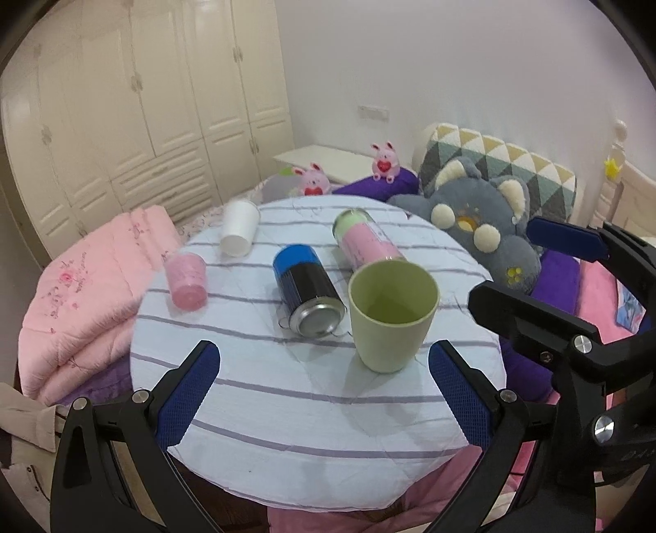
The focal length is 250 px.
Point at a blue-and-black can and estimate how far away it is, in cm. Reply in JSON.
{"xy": [308, 291], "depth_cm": 26.6}
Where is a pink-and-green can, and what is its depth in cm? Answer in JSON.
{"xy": [364, 242], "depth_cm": 31.8}
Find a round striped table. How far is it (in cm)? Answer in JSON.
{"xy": [254, 393], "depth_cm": 23.7}
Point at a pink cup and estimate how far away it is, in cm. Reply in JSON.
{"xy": [187, 279], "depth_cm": 31.4}
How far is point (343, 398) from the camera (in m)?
0.228
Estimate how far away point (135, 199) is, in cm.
143.9
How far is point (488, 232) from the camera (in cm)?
67.0
